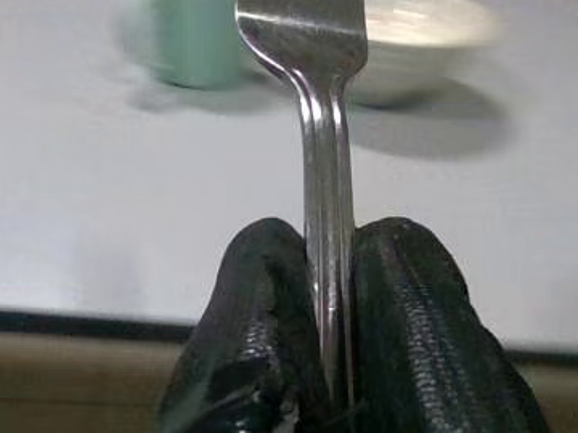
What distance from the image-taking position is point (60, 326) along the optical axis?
0.281 m

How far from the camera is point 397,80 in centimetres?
44.3

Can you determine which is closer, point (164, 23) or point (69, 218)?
point (69, 218)

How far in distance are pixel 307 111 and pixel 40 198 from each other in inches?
10.75

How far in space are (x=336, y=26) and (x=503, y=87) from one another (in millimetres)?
443

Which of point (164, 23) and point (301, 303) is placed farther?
point (164, 23)

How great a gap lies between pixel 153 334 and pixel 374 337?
222 mm

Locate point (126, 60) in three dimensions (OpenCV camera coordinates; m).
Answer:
(-0.128, -0.123, 0.505)

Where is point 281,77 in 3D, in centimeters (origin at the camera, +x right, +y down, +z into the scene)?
(-0.1, -2.5, 11.7)

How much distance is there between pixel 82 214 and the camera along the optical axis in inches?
13.34

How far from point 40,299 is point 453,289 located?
0.246 meters

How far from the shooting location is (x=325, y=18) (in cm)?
12.2

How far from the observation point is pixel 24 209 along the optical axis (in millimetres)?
339

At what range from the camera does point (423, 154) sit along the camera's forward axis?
1.386ft

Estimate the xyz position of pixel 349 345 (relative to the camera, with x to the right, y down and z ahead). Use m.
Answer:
(0.008, 0.017, 0.085)

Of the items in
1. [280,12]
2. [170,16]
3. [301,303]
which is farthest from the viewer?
[170,16]

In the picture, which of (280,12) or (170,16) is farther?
(170,16)

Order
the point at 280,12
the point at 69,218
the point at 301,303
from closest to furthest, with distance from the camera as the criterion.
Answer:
the point at 301,303, the point at 280,12, the point at 69,218

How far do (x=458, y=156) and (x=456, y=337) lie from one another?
1.223 ft

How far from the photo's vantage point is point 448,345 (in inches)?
2.60

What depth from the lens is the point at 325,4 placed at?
12.3 cm

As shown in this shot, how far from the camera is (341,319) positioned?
0.287ft
